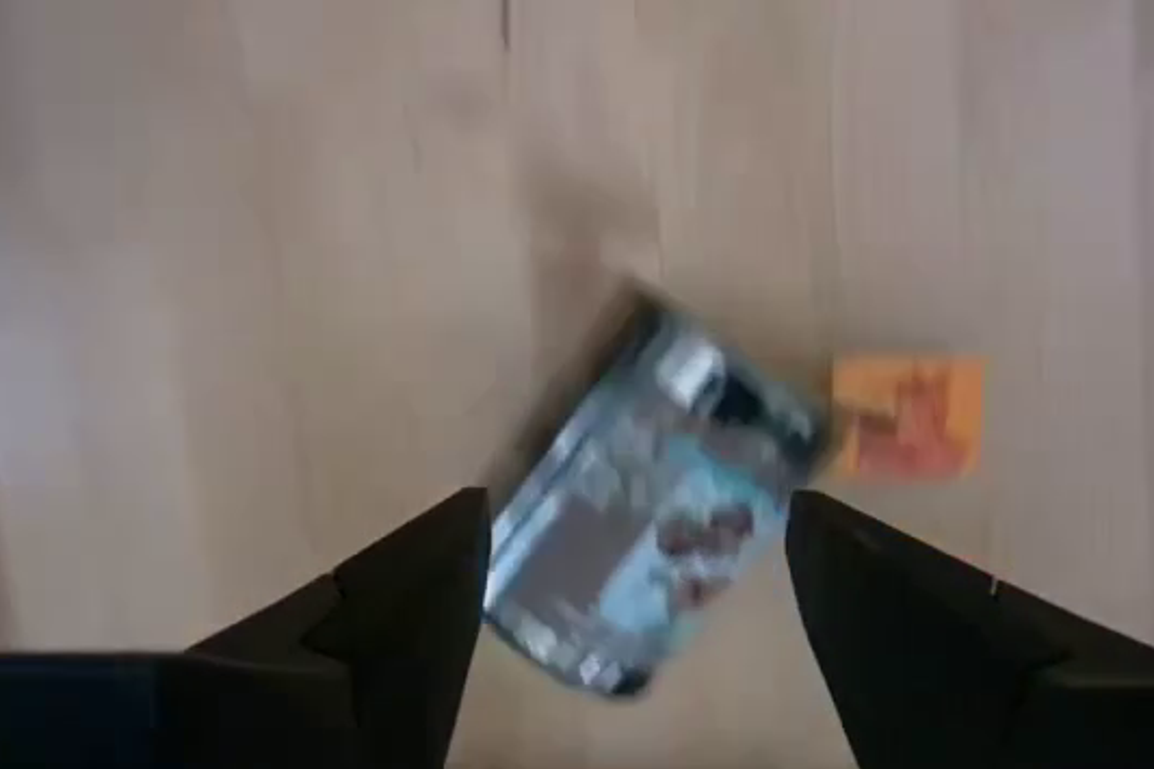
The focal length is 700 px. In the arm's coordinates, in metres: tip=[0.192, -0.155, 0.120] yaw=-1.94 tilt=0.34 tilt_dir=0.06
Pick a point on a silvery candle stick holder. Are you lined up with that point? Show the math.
Silvery candle stick holder: pixel (641, 520)
Spot straight below the gripper: (654, 452)
Error right in the image ≈ -0.003 m
Error up in the image ≈ -0.019 m
Image right, in the arm's axes = (cos(yaw), sin(yaw)) = (cos(-1.94), sin(-1.94)) = (-0.361, -0.933)
Image up, in the arm's axes = (-sin(yaw), cos(yaw)) = (0.933, -0.361)
Move = error right × image right + error up × image up = -0.003 × (-0.361, -0.933) + (-0.019) × (0.933, -0.361) = (-0.017, 0.010) m
Goal = tip + move = (0.192, -0.155) + (-0.017, 0.010) = (0.175, -0.145) m
Length of the move = √((-0.017)² + 0.010²) = 0.01972 m
Lined up (within 0.02 m)? 0.01972 < 0.02, so yes
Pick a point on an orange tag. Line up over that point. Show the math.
Orange tag: pixel (910, 419)
Spot straight below the gripper: (654, 452)
Error right in the image ≈ 0.078 m
Error up in the image ≈ 0.007 m
Image right, in the arm's axes = (cos(yaw), sin(yaw)) = (cos(-1.94), sin(-1.94)) = (-0.361, -0.933)
Image up, in the arm's axes = (-sin(yaw), cos(yaw)) = (0.933, -0.361)
Move = error right × image right + error up × image up = 0.078 × (-0.361, -0.933) + 0.007 × (0.933, -0.361) = (-0.022, -0.075) m
Goal = tip + move = (0.192, -0.155) + (-0.022, -0.075) = (0.170, -0.230) m
Length of the move = √((-0.022)² + (-0.075)²) = 0.078 m
Lined up already (within 0.02 m)? 0.078 ≥ 0.02, so no
